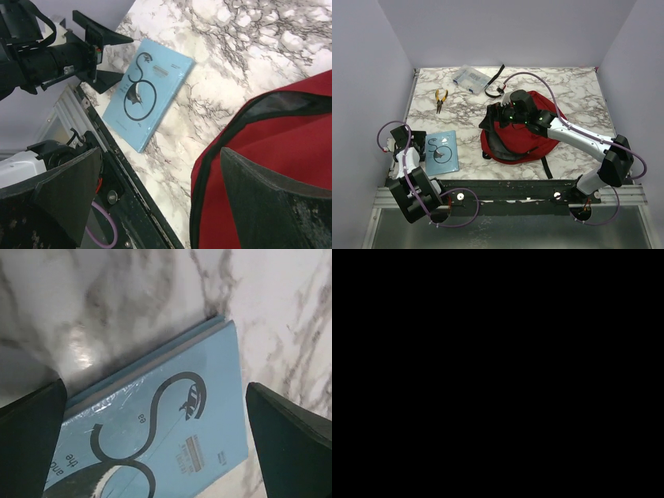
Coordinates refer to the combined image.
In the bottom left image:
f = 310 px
1. How far apart are the fingertips and the blue book seen at [166, 449] in centimetres?
6.3
